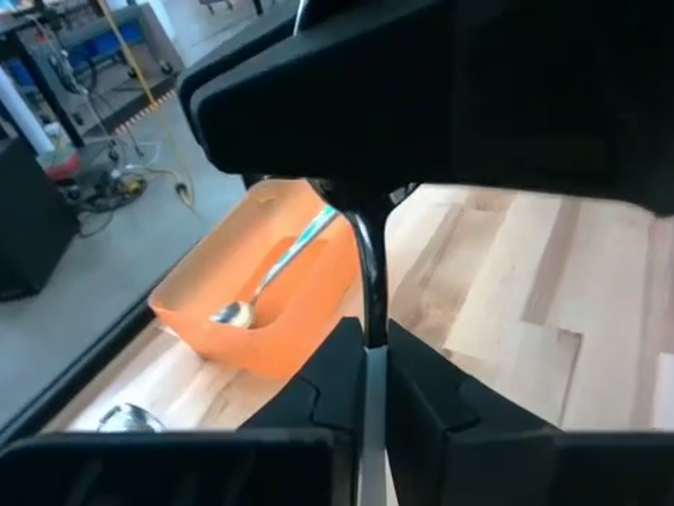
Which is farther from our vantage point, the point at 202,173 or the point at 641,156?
the point at 202,173

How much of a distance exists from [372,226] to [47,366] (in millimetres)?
2054

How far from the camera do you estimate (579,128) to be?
74 millimetres

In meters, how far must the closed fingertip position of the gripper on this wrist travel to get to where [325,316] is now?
0.28

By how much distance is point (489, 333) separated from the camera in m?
0.34

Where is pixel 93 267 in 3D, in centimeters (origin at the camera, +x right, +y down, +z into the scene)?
(-121.4, 7.3, 222.8)

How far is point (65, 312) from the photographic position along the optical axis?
198.4cm

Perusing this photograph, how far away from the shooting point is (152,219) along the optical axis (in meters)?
2.47

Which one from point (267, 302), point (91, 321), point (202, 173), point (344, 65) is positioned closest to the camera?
point (344, 65)

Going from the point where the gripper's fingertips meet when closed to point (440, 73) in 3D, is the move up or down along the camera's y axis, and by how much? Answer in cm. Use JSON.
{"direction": "up", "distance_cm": 4.5}

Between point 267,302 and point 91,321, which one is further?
point 91,321

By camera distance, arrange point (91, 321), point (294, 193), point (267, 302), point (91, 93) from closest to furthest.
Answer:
point (267, 302), point (294, 193), point (91, 321), point (91, 93)

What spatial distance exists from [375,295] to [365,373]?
1.8cm

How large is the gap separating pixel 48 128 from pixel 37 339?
7.424 ft

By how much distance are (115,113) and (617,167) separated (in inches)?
162.32

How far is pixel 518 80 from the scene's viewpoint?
0.07 m

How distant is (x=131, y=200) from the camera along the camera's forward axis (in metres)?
2.72

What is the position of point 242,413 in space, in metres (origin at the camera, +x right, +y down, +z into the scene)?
(-0.071, 0.119, 0.334)

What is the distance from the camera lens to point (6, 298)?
7.064 ft

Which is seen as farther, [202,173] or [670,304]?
[202,173]

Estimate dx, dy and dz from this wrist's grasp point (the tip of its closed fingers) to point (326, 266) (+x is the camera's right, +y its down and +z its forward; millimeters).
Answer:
(-17, -9, 265)

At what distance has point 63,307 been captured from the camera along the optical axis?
202.6cm

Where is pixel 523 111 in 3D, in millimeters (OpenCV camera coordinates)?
(29, -22, 71)

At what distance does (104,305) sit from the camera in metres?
1.96

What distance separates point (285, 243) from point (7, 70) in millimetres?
3880

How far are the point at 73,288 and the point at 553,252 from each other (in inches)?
88.89

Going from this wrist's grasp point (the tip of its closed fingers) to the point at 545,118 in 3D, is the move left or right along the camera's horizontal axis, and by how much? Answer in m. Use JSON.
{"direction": "right", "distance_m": 0.025}
